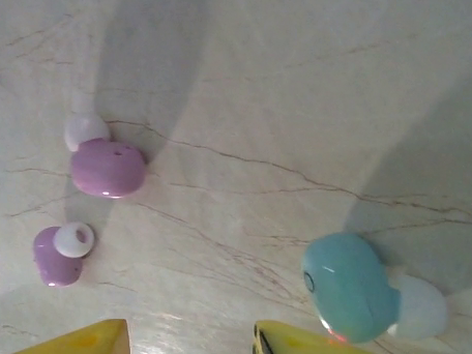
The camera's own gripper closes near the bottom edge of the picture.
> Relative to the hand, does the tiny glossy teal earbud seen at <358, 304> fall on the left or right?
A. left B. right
B
